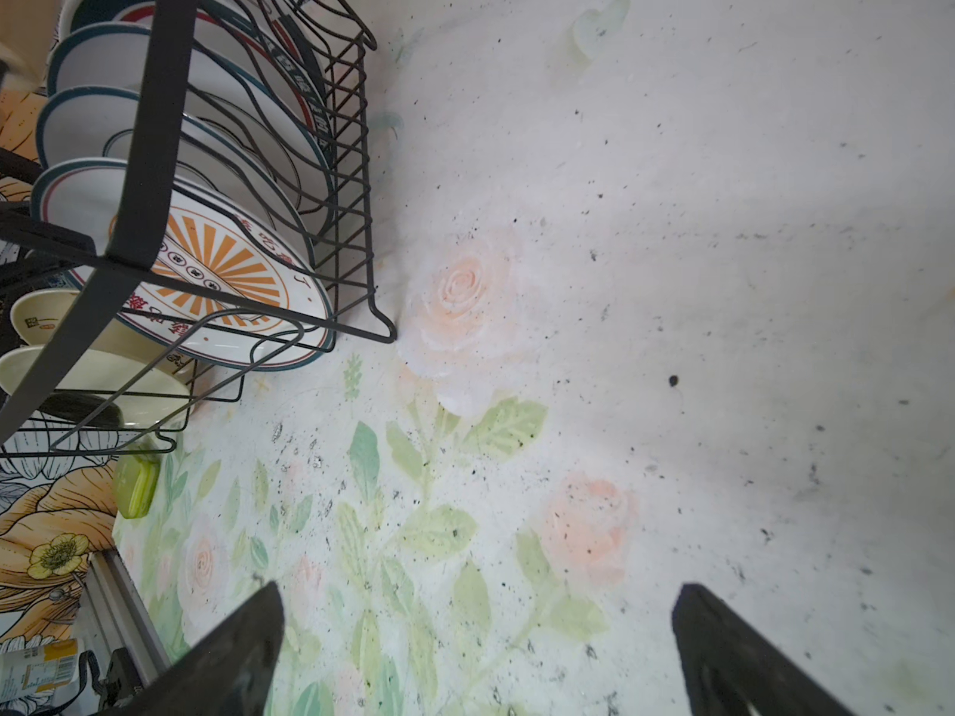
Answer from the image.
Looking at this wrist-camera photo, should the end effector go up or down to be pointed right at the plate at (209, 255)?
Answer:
Up.
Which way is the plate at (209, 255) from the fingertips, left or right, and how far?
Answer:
Left 15.5cm.
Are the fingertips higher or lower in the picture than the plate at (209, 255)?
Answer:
Lower.
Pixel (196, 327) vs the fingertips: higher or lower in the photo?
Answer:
Higher.
